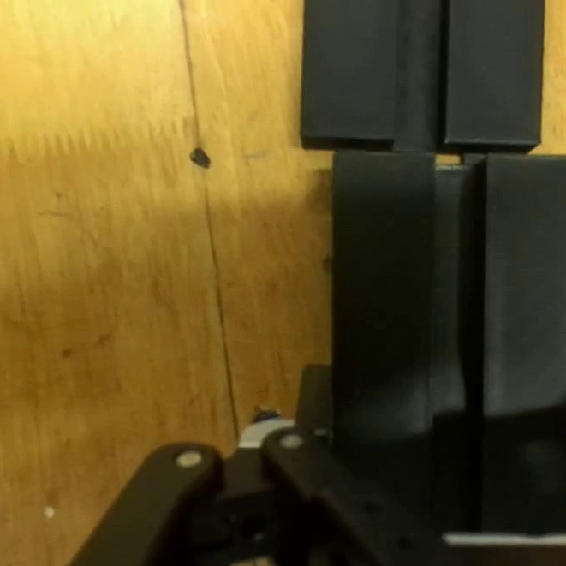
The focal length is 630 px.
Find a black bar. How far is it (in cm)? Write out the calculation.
Location: (496, 26)
Edges: (447, 73), (541, 76)
Size in the image = √((541 - 447)² + (76 - 73)²) = 94 px
Physical size ≈ 2.5 cm
Depth = focal length · physical size / size in the image = 630 · 2.5 / 94 = 16.8 cm
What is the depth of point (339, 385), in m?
0.150
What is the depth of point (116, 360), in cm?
17.6
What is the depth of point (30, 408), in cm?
17.5
